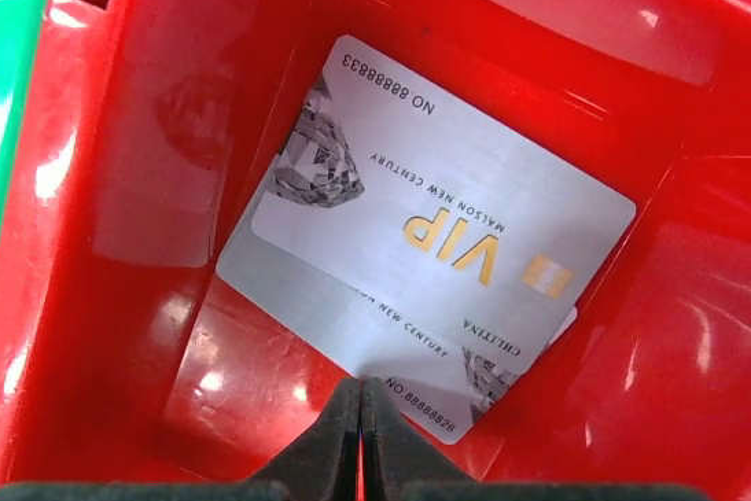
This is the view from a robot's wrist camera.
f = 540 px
**Question:** the pale VIP card at (x=402, y=192) how wide
[centimetres] Tell me briefly.
**Answer:** Maybe 5.4 cm.

**Question:** length the pale VIP card at (x=402, y=192) please
[centimetres] Tell me briefly.
**Answer:** Around 8.7 cm long.

